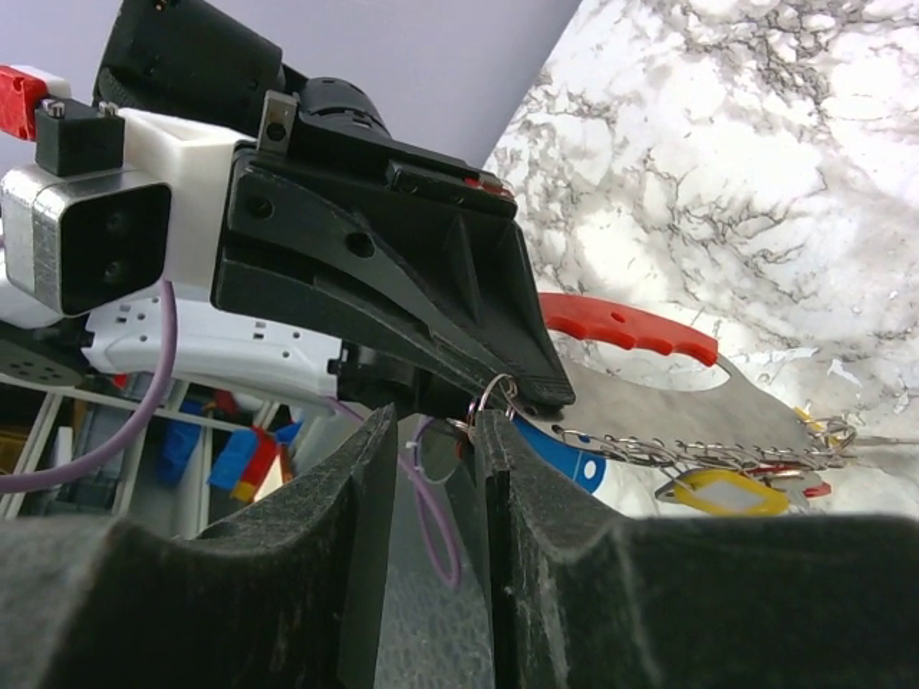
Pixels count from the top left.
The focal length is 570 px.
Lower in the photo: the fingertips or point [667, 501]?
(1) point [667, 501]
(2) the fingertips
(1)
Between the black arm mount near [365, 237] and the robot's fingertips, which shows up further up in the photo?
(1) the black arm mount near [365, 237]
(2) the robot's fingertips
(1)
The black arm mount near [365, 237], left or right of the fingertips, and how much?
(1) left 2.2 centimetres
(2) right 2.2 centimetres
(1)
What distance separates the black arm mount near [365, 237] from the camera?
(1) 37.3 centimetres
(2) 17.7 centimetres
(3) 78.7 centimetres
(2)
